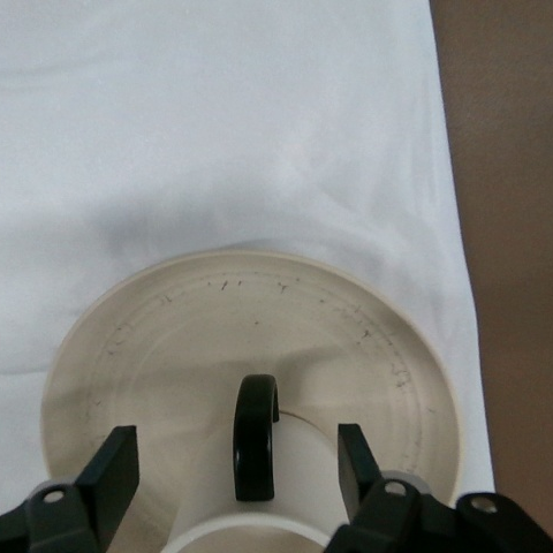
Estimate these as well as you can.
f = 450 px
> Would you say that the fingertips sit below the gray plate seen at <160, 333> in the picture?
Yes.
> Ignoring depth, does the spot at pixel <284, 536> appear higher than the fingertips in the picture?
No.
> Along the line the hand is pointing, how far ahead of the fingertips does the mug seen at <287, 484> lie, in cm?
Roughly 2.2 cm.
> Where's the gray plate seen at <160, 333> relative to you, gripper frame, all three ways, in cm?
The fingertips need to go 4.6 cm to the left, 2.1 cm up and 8.1 cm forward.
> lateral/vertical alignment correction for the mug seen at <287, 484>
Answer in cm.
Translate 2.0 cm to the right and 3.1 cm down.
